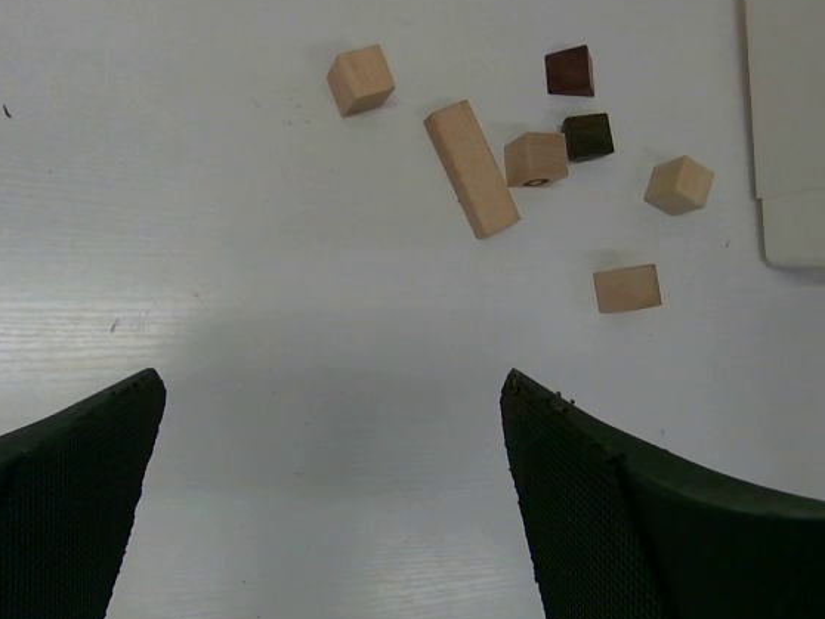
Which side of the pale beige cube at (679,189), right or left, should a spoon go if it must sit between the pale beige cube at (679,189) and the small orange-tan block at (360,76) in the picture?
(1) left
(2) right
Answer: (1) left
If I want a cropped picture showing the pale beige cube at (679,189) without the long pale block at (475,175), should I cut from the right or left side?
(1) right
(2) left
Answer: (2) left
In a coordinate system for this image where y increases upward, would the small orange-tan block at (360,76) get a higher y value than the pale beige cube at (679,189)?
(1) no
(2) yes
Answer: (2) yes
Which side of the photo, bottom or top, should a crop start from so that the pale beige cube at (679,189) disappears before the small orange-tan block at (360,76)?
(1) top
(2) bottom
Answer: (2) bottom
